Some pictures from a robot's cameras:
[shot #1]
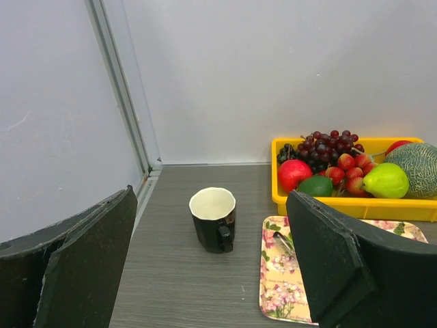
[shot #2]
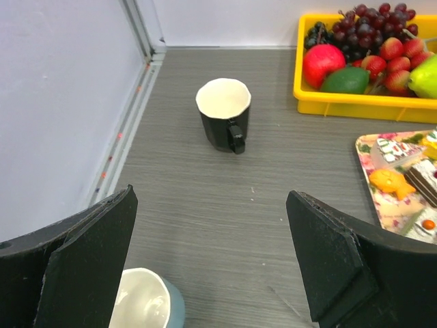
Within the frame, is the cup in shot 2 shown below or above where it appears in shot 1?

Above

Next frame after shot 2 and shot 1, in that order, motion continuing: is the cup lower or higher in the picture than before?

Lower

